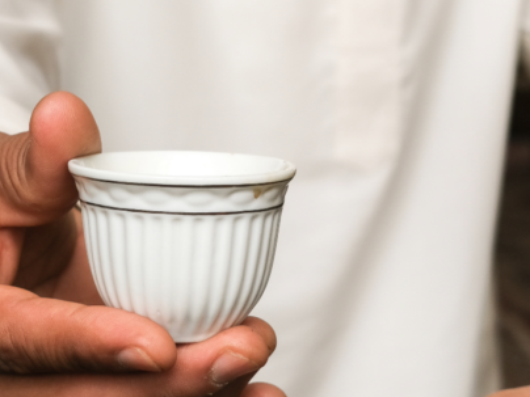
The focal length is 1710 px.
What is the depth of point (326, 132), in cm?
80.8
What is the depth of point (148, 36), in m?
0.782
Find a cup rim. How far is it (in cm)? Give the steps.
Position in the image: (181, 169)
Edges: (68, 167), (294, 172)
Span in the image = √((294 - 68)² + (172 - 167)²) = 226 px
True span ≈ 6.8 cm
Depth = focal length · true span / span in the image = 1710 · 6.8 / 226 = 51.5 cm
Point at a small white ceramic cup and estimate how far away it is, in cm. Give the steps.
Position in the image: (181, 232)
Edges: (81, 211), (273, 254)
Span in the image = √((273 - 81)² + (254 - 211)²) = 197 px
True span ≈ 5.6 cm
Depth = focal length · true span / span in the image = 1710 · 5.6 / 197 = 48.6 cm
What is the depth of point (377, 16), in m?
0.811
